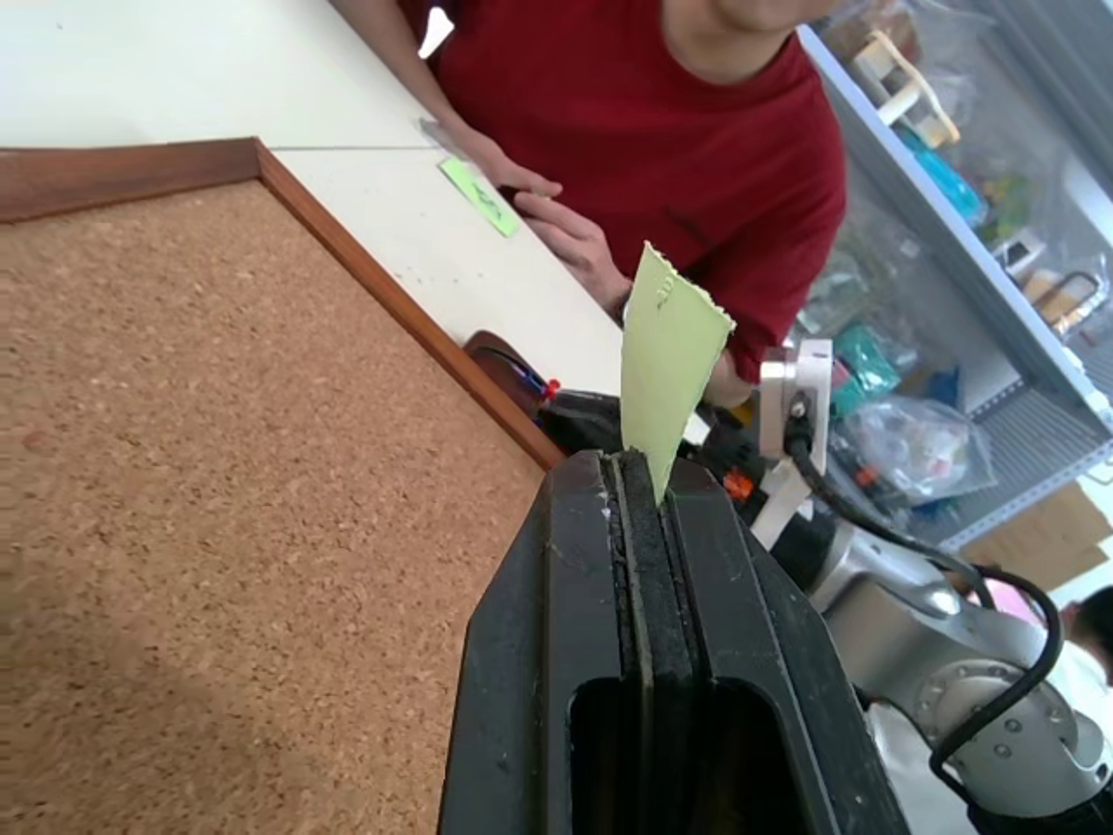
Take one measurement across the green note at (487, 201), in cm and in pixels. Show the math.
Actual size ≈ 8.2 cm
Edge pixels: (446, 160), (516, 230)
Apparent size = √((516 - 446)² + (230 - 160)²) = 99 px
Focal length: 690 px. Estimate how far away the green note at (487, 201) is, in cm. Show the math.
Depth = focal length × actual size / apparent size = 690 × 8.2 / 99 = 57.2 cm
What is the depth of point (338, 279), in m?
0.283
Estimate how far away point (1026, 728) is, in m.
0.265
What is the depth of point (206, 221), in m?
0.238
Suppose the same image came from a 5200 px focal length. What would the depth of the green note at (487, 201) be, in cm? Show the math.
Depth = focal length × actual size / apparent size = 5200 × 8.2 / 99 = 430.7 cm
